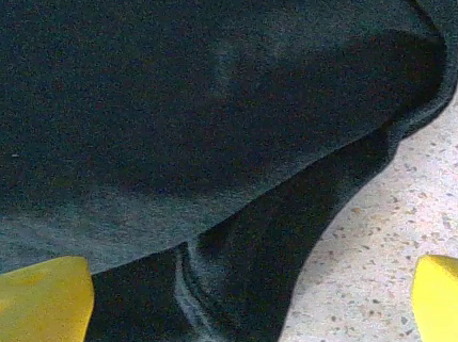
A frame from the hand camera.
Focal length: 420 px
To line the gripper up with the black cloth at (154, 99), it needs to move 3.7 centimeters to the left.
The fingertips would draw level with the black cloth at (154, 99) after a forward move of 8.3 centimeters.
